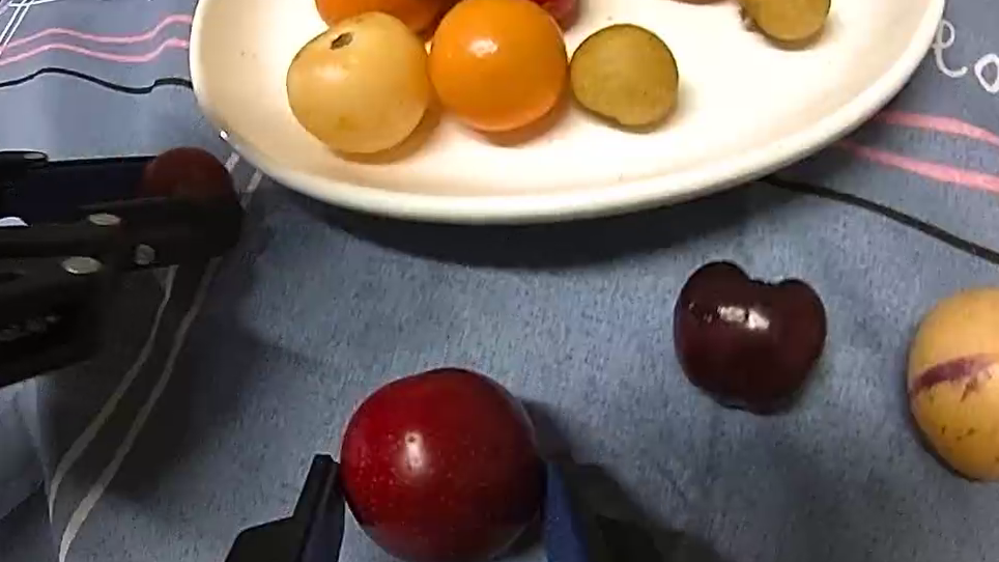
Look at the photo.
Prompt: Would shoving the white plate located at [757, 104] leftward bring it closer to the middle of the picture? Answer in JSON.
Response: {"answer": "yes"}

Prompt: Taking x to grow rightward, would the offset dx = x_object - x_centre for the white plate located at [757, 104] be negative or positive? Answer in JSON.
Response: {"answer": "positive"}

